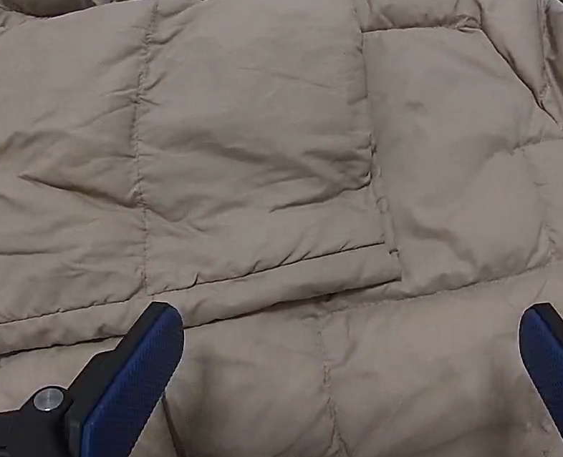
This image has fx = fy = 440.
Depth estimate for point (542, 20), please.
About 7.7 inches
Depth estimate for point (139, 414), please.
About 3.6 inches
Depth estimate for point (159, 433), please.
About 5.6 inches
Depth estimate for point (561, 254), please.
About 6.2 inches
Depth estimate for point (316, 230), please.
About 6.7 inches
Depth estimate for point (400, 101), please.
About 7.2 inches
